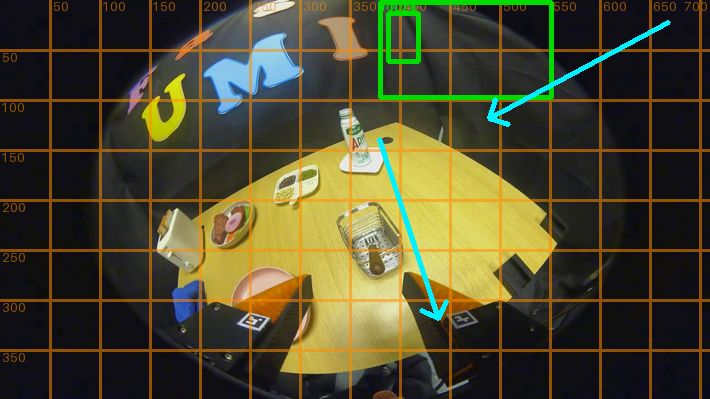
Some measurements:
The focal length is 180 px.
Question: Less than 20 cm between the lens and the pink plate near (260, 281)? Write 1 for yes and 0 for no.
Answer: 0

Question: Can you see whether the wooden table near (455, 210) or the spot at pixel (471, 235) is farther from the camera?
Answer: the wooden table near (455, 210)

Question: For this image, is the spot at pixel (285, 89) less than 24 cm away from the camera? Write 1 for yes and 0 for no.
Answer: 0

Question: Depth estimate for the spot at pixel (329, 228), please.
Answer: 38.3 cm

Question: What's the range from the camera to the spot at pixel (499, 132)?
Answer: 42.0 cm

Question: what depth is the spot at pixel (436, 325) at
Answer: 6.9 cm

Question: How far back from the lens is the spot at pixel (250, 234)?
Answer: 43.3 cm

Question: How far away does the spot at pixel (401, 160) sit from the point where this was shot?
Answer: 49.5 cm

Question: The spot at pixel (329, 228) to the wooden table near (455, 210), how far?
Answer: 26.7 cm

